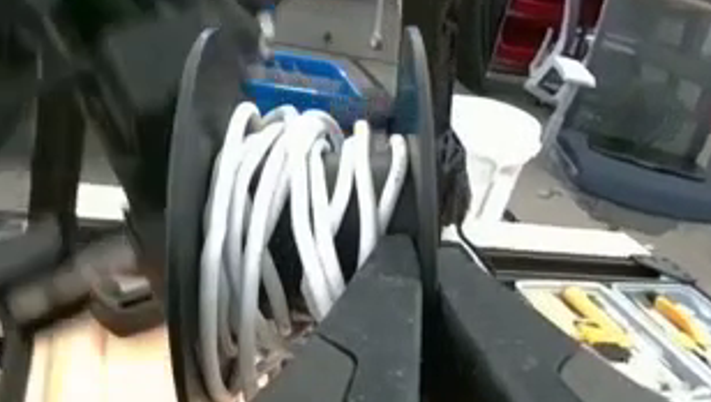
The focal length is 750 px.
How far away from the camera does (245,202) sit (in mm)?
117

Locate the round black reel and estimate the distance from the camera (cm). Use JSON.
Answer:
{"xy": [301, 248], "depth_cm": 11.5}

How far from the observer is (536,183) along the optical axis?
8.587ft

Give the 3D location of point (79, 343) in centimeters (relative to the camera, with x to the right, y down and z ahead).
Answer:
(-21.8, 11.1, 59.8)

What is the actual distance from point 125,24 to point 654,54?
264.0 centimetres

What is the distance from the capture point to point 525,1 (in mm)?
4790

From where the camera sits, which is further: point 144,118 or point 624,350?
point 624,350

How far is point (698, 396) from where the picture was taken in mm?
688

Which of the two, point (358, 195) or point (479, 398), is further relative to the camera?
point (358, 195)

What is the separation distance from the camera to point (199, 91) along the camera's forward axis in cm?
11.6

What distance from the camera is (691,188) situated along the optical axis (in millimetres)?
2276

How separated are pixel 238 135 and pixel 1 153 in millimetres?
2671

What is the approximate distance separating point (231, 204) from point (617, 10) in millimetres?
2797

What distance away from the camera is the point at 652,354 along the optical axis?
740 millimetres

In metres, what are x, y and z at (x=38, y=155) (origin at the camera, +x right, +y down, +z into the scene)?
(-0.269, -0.039, 0.628)

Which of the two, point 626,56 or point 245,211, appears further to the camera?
point 626,56

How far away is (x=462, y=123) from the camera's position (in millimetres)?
1942

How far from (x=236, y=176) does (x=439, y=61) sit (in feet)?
1.765
